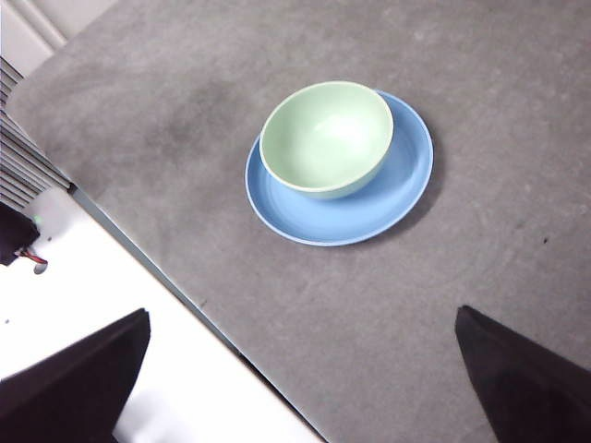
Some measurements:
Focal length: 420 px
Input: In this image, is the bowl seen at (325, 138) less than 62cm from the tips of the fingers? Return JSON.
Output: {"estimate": true}
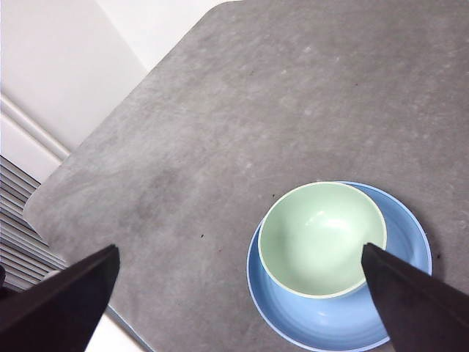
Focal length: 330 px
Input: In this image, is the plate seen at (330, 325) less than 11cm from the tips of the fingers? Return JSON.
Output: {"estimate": false}
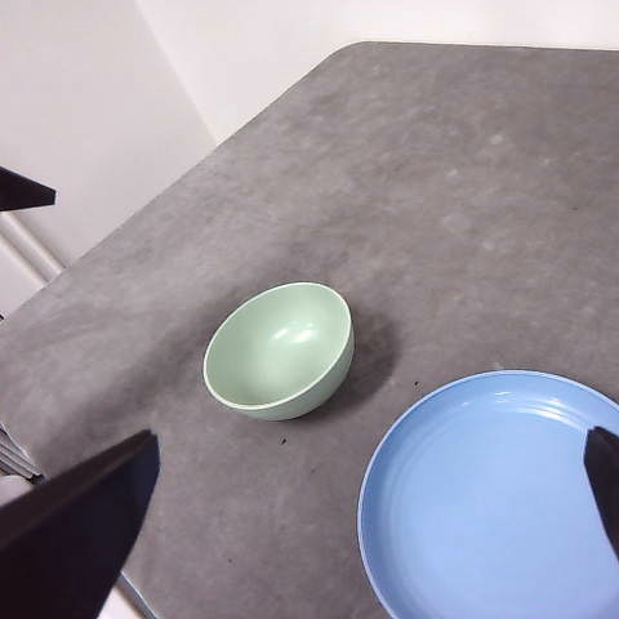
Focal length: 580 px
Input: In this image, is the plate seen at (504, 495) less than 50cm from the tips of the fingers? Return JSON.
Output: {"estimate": true}
